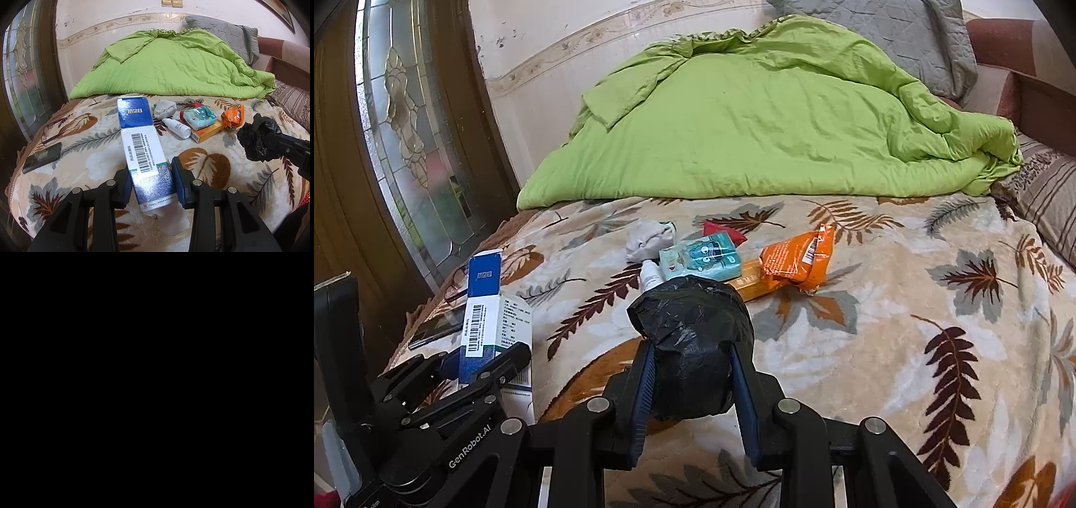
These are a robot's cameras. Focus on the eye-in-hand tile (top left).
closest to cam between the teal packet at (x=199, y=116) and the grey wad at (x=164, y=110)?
The teal packet
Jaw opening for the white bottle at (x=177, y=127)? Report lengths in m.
0.03 m
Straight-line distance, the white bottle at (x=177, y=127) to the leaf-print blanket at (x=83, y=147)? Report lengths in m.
0.23 m
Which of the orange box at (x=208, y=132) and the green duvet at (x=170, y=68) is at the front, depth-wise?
The orange box
